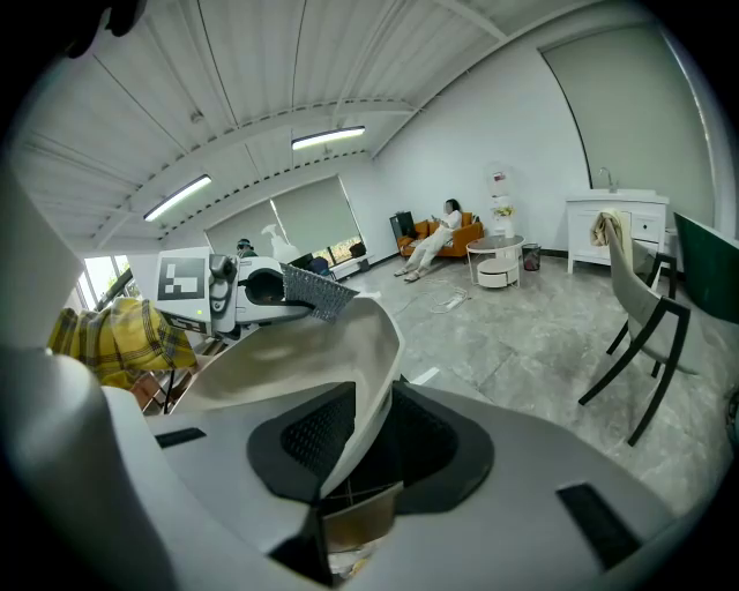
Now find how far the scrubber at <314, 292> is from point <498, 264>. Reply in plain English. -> Around 211 cm.
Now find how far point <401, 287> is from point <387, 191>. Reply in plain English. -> Around 298 cm.
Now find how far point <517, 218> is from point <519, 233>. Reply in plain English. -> Around 22 cm.
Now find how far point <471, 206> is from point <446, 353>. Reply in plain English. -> Around 255 cm.
